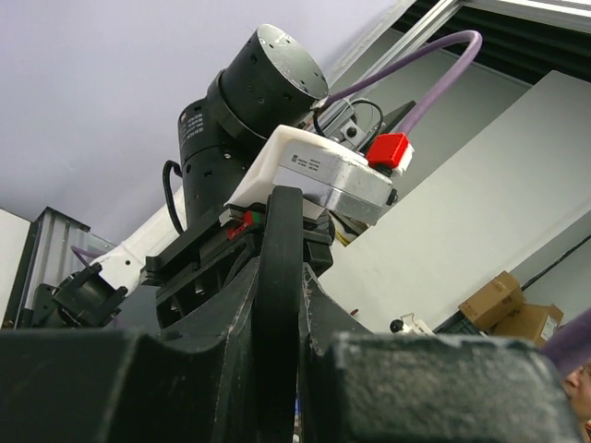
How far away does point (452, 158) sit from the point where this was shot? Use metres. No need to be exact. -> It's 2.65 m away.
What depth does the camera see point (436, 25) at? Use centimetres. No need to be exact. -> Its depth is about 75 cm.
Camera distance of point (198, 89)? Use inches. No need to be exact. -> 29 in, roughly.
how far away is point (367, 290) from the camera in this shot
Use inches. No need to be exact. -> The depth is 98 in.
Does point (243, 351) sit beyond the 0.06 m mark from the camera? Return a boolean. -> True
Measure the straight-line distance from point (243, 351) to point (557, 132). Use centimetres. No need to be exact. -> Somewhere around 291 cm.
